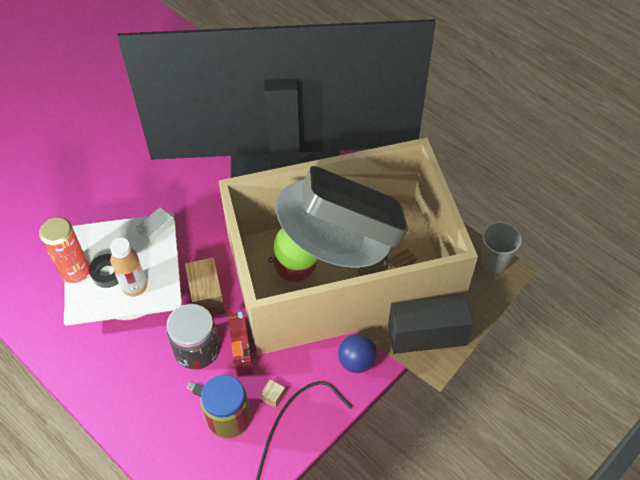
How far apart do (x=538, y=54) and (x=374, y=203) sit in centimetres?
145.7

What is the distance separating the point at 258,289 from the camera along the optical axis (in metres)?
1.555

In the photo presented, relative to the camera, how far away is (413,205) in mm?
1656

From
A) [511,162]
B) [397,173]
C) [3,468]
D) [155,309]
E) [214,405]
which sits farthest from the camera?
[511,162]

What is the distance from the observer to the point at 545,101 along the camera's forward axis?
8.566ft

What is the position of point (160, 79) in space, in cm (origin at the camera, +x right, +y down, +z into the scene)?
(-27.0, -27.2, 144.6)

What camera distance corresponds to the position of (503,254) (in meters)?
1.497

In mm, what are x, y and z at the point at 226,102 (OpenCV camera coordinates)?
(-165, -242, 1503)

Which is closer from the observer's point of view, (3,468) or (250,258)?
(250,258)

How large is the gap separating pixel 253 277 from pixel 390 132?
0.372 meters

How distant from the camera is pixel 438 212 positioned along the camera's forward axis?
1.520 m

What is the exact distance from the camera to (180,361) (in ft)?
4.773

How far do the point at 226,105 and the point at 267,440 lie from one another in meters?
0.582

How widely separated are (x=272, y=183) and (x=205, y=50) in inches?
10.19

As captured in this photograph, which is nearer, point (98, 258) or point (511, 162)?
point (98, 258)

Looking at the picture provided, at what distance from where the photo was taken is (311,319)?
1.428 meters

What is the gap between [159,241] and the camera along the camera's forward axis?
1.528 m
